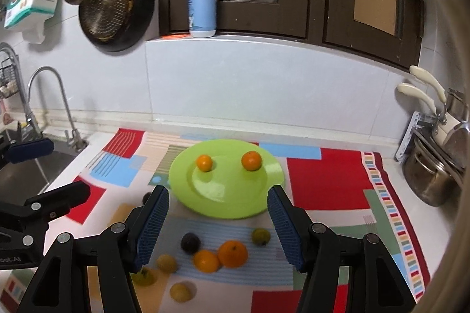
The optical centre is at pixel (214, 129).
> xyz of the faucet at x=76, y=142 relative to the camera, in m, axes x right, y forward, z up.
(-0.396, 0.452, -0.020)
